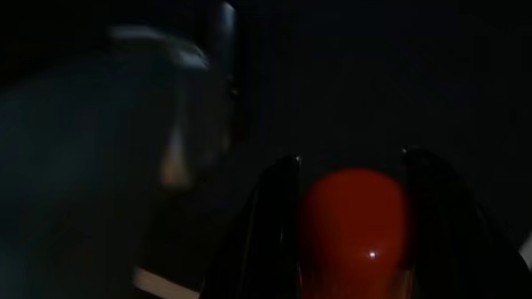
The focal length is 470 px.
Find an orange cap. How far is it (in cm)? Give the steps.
Position in the image: (356, 238)
Edges: (300, 249), (411, 249)
Size in pixels = 411 - 300 = 111 px
True size ≈ 2.0 cm
Distance from the camera = focal length · true size / size in pixels = 470 · 2.0 / 111 = 8.5 cm
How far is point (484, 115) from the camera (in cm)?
57.5
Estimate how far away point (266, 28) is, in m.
0.594
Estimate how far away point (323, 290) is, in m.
0.087
